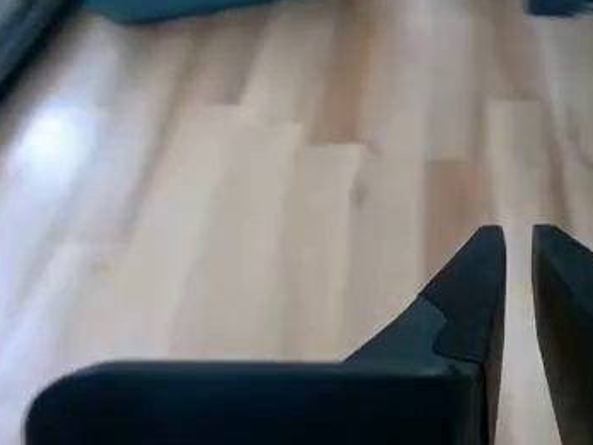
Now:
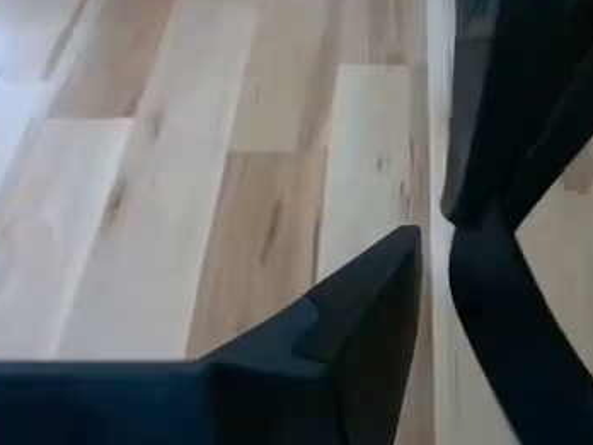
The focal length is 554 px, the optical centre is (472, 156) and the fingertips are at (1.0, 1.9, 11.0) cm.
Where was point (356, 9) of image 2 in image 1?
[492, 64]
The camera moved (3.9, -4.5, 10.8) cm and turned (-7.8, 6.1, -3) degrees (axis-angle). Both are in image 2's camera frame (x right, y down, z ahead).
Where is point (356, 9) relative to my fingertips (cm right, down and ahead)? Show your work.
Same point in image 1: (492, 64)
Lens distortion: small
With the camera's turn undone = (492, 64) rotated by (7.8, -6.1, 3) degrees = (440, -16)
Parallax in x = 440 - 356 = 84 px
Pixels from centre = 440 - 472 = -32 px
Depth = (focal length * move right - pixels from centre * move ahead) / parallax = (554 * 3.9 - (-32) * 10.8) / 84 = (2160.6 - (-345.6)) / 84 = 2506.2 / 84 = 29.8 cm
Right of the camera = (x - centre x) * depth / focal length = (356 - 472) * 29.8 / 554 = -6.2 cm
Down from the camera = (y - centre y) * depth / focal length = (9 - 156) * 29.8 / 554 = -7.9 cm
From the fingertips = (right, down, depth) - fingertips = (-6.2, -7.9, 29.8) - (1.0, 1.9, 11.0) = (-7.2, -9.8, 18.8) cm
Between the fingers? no
